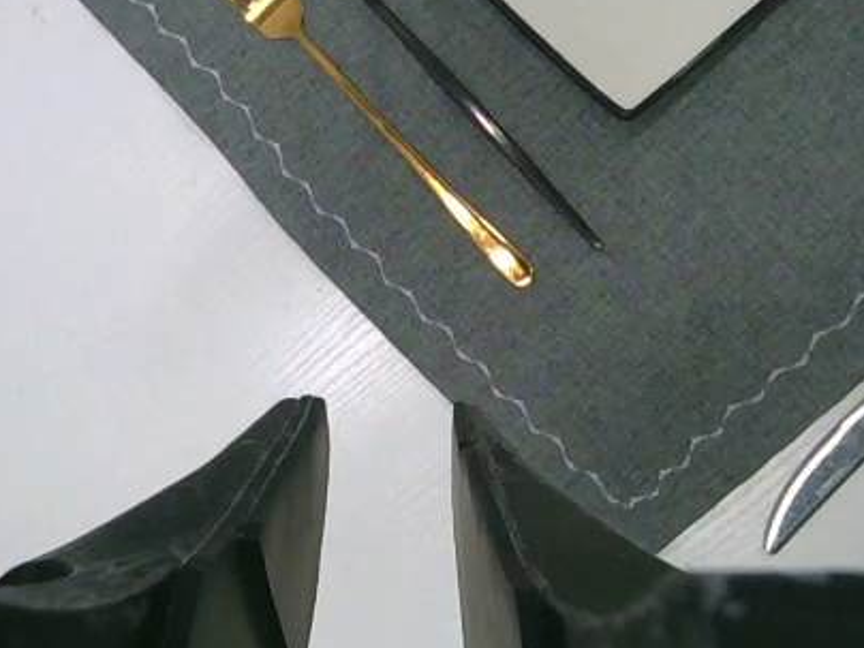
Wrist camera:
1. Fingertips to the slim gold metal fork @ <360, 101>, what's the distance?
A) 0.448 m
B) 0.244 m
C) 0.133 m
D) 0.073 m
B) 0.244 m
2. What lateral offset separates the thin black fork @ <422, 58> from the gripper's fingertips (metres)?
0.006 m to the right
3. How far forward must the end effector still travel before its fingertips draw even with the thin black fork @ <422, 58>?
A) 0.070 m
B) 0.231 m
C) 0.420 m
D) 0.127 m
B) 0.231 m
